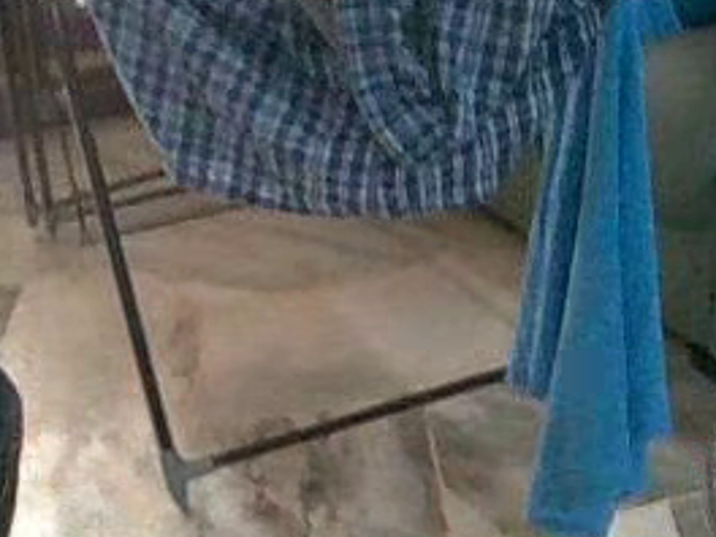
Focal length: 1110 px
1. Which has the lower depth value, pixel (x=394, y=66) or pixel (x=199, y=470)?
pixel (x=394, y=66)
2. What's the camera depth reading for pixel (x=296, y=28), in centimeters?
about 66.9 centimeters
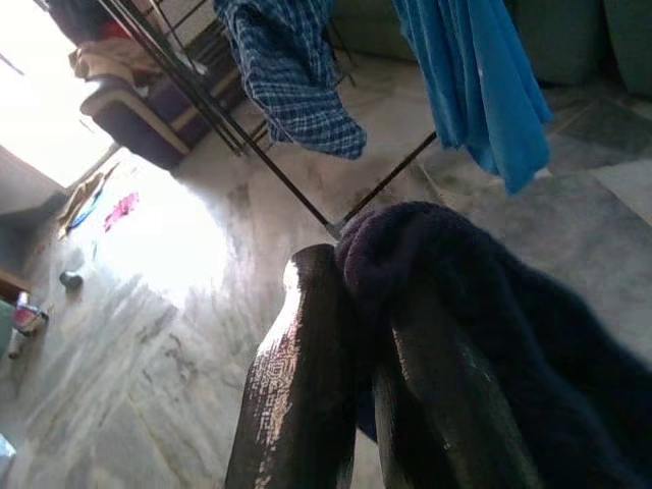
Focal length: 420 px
3. Which has the lower depth value, pixel (x=173, y=276) or pixel (x=243, y=33)?
pixel (x=243, y=33)
4. What's the camera depth reading for pixel (x=279, y=230), in centimeters?
about 125.2 centimeters
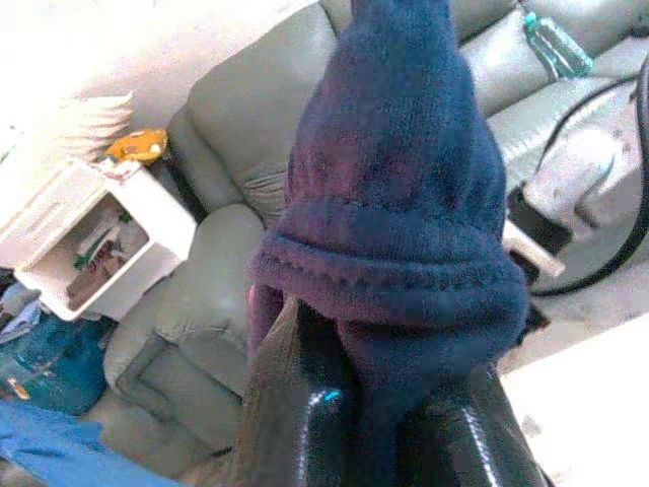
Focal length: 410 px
5. Which has the lower depth value, pixel (x=634, y=315) or pixel (x=416, y=168)?
pixel (x=416, y=168)
6. What's the camera depth reading for pixel (x=584, y=322), in centimeters?
about 98.3 centimeters
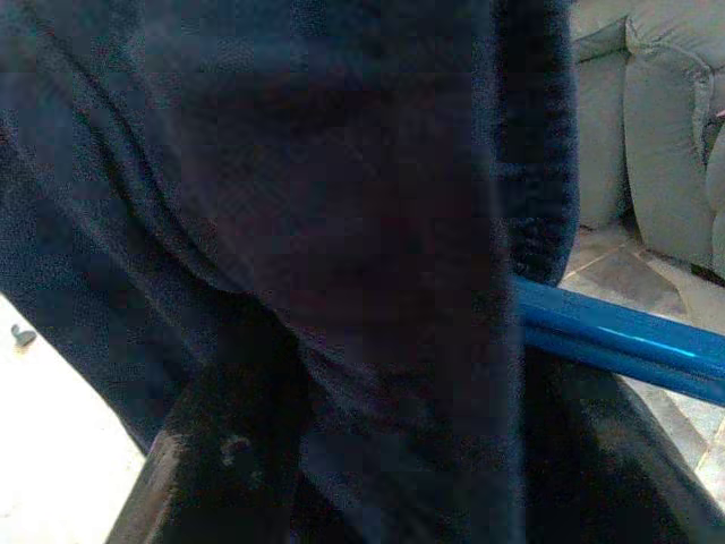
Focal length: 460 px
7. Which has the lower depth value, pixel (x=41, y=299) or pixel (x=102, y=102)?
pixel (x=102, y=102)
8. What's the camera depth reading for pixel (x=365, y=495), in centimeters?
about 9.3 centimeters
